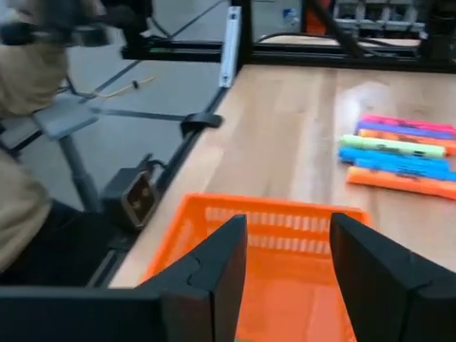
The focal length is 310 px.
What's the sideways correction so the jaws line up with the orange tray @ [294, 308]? 1.9 cm right
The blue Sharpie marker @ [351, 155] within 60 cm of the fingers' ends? yes
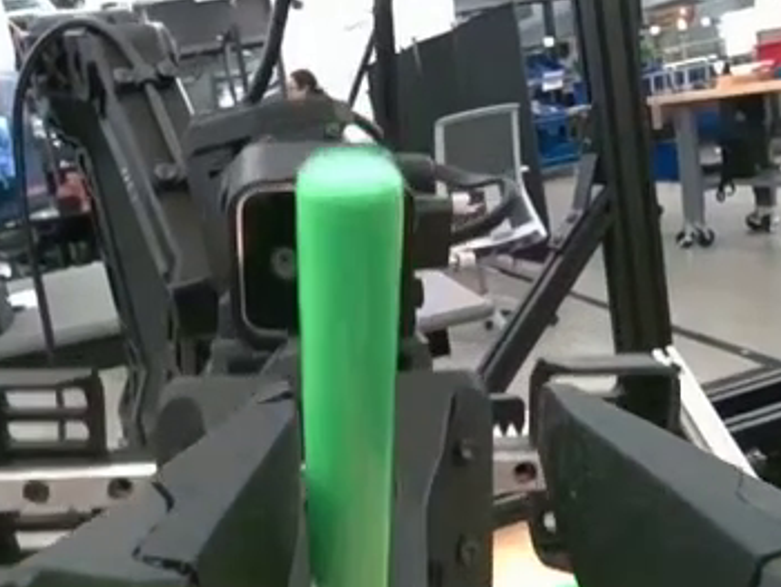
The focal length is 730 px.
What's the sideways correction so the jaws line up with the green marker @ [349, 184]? 1.0 cm left
